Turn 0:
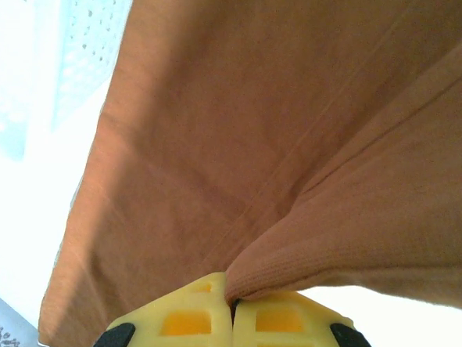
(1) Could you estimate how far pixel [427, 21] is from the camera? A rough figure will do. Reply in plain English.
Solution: Roughly 153 mm from the viewpoint.
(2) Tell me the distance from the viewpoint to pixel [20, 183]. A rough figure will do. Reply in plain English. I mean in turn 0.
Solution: 433 mm.
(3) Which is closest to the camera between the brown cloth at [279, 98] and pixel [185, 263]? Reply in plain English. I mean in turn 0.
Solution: The brown cloth at [279, 98] is closer.
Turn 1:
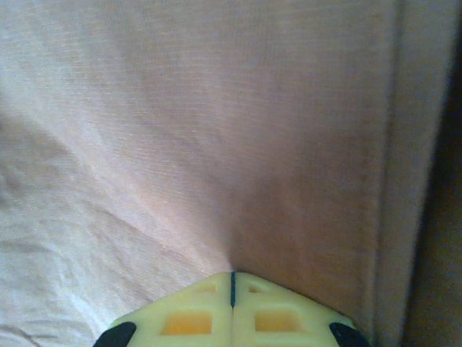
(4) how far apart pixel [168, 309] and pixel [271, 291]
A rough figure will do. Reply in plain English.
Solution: Somewhere around 25 mm.
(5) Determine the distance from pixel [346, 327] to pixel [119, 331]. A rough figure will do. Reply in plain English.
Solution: Approximately 46 mm.
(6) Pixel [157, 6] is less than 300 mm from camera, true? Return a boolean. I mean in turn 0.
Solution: True
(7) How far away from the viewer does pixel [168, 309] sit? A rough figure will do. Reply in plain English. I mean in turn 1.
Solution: 70 mm.
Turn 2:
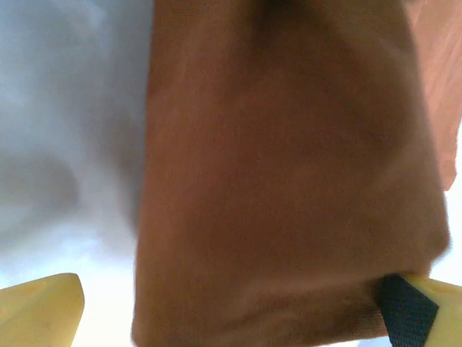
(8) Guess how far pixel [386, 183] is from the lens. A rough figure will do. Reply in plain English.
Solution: 95 mm from the camera.
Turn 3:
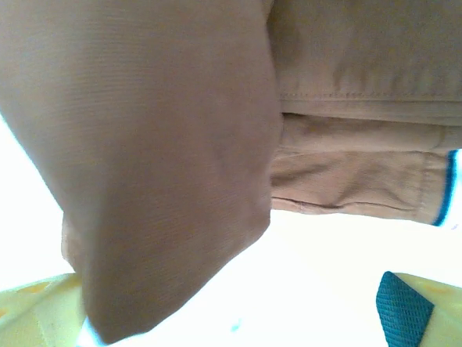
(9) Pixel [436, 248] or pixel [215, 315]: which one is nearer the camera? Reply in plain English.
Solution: That would be pixel [436, 248].
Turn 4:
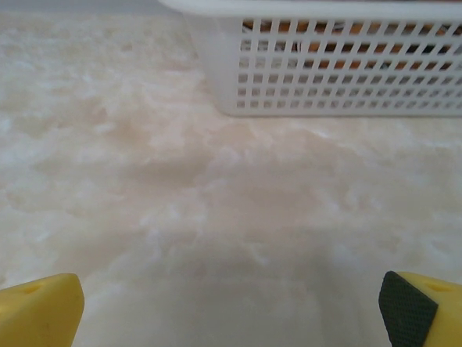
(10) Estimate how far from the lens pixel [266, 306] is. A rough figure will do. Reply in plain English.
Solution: The camera is 162 mm from pixel [266, 306].
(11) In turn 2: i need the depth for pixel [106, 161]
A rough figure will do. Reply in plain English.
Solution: Somewhere near 117 mm.
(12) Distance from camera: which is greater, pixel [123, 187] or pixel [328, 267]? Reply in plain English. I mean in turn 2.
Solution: Farther: pixel [123, 187]
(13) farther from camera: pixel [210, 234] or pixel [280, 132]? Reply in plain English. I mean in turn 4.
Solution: Pixel [280, 132], I'd say.
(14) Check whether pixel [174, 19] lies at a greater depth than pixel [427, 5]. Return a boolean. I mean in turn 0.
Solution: True
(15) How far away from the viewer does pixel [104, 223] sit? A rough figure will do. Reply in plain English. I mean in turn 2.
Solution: It's about 126 mm away.
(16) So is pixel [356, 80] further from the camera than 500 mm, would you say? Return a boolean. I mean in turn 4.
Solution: False
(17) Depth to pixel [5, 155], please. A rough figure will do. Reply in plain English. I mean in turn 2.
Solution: The depth is 94 mm.
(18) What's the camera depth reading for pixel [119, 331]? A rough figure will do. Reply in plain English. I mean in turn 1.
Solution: Looks like 61 mm.
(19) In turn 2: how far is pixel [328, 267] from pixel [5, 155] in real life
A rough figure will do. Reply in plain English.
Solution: They're about 104 mm apart.
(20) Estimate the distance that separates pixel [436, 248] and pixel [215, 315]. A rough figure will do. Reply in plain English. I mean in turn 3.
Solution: 152 mm or so.
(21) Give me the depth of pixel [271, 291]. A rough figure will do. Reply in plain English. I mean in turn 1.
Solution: I'd estimate 77 mm.
